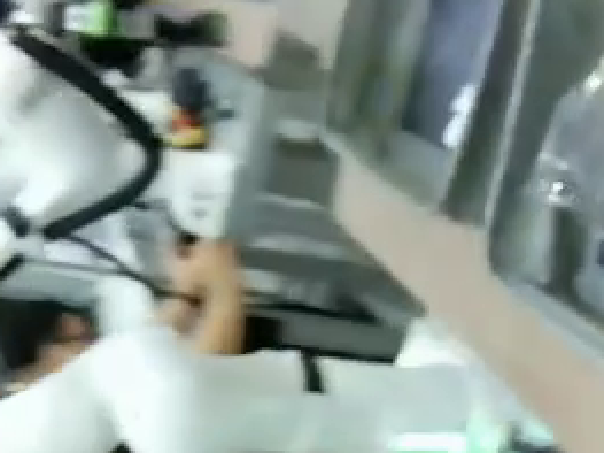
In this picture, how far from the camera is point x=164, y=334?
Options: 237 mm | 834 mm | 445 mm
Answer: 834 mm
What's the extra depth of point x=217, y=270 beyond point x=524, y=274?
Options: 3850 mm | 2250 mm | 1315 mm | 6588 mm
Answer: 1315 mm
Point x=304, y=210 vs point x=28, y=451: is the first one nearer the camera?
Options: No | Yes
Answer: No
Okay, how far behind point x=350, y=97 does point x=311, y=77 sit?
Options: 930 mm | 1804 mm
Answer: 930 mm
